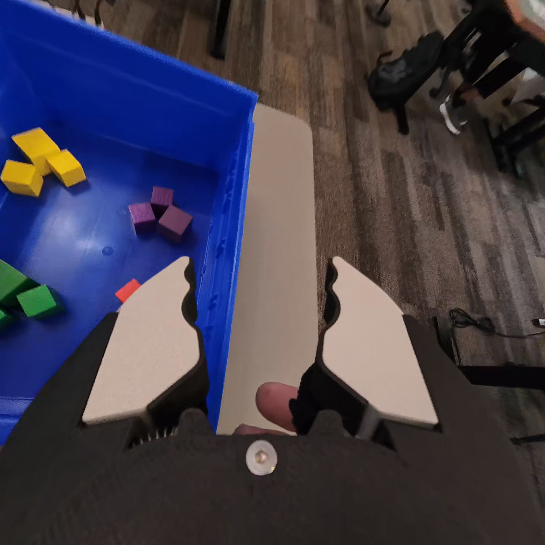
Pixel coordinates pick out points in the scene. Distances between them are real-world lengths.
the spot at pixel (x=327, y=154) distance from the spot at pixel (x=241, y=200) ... 1.47 m
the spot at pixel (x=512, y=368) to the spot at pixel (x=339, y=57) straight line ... 2.08 m
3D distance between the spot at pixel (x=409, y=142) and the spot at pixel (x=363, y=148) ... 0.46 m
